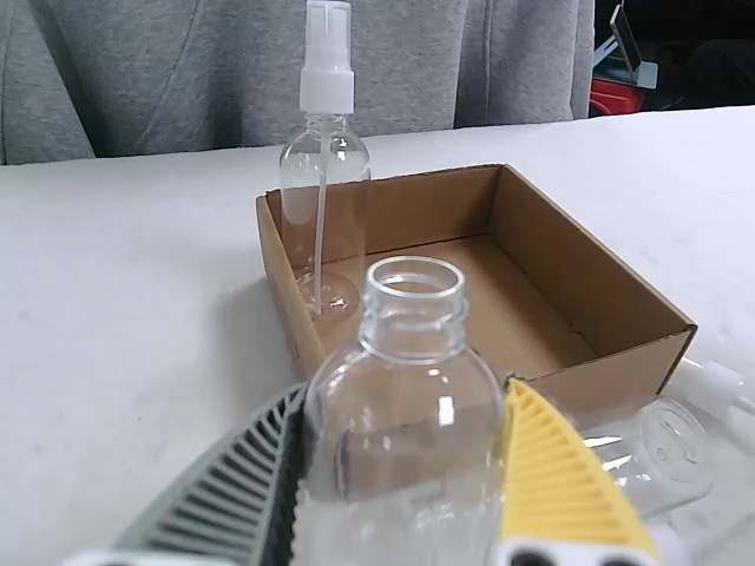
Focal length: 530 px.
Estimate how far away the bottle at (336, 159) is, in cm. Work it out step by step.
Actual size ≈ 4.1 cm
Opposite edges: (280, 159), (368, 159)
Size in pixels = 368 - 280 = 88 px
Distance from the camera = focal length * actual size / size in pixels = 530 * 4.1 / 88 = 24.7 cm
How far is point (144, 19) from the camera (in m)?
0.412
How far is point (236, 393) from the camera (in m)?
0.255
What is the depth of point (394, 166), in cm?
46.6
